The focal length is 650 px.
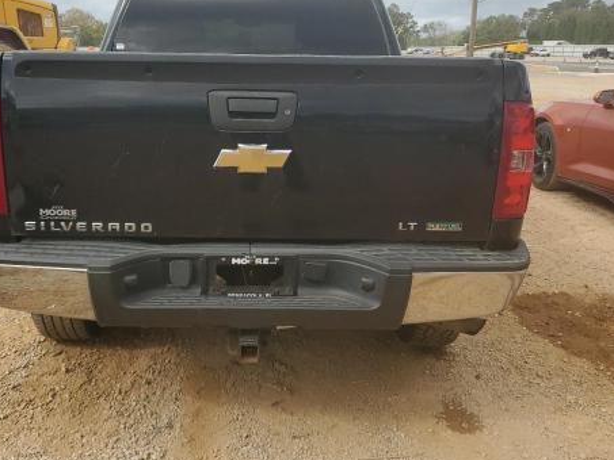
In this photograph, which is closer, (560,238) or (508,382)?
(508,382)

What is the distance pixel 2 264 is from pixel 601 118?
242 inches

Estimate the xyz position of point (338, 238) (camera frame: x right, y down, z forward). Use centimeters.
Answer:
(13, 4, 267)

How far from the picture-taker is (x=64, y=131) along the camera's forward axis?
2.46 metres

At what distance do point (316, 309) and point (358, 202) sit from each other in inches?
18.0

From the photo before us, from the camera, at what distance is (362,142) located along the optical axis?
8.44 feet

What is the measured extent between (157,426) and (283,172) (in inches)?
51.2

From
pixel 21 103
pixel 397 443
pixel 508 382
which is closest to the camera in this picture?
pixel 21 103

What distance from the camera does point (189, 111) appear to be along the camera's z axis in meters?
2.48

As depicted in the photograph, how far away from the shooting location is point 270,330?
111 inches

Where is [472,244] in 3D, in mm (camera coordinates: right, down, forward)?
(682, 57, 2755)

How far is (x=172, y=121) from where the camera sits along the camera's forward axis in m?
2.49

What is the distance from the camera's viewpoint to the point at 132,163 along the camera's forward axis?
8.25ft

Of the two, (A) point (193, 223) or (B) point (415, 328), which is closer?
(A) point (193, 223)

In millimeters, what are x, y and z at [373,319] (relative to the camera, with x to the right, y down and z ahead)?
(262, 357, 2625)

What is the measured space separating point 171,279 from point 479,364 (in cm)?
192

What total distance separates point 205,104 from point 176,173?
0.29m

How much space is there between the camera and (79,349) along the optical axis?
3.52 meters

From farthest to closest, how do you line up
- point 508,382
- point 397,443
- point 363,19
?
point 363,19 > point 508,382 > point 397,443

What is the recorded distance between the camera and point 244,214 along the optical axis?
102 inches

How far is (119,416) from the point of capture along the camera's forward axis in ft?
9.74

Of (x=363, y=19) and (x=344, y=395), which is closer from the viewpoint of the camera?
(x=344, y=395)

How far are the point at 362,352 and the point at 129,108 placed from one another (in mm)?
1970
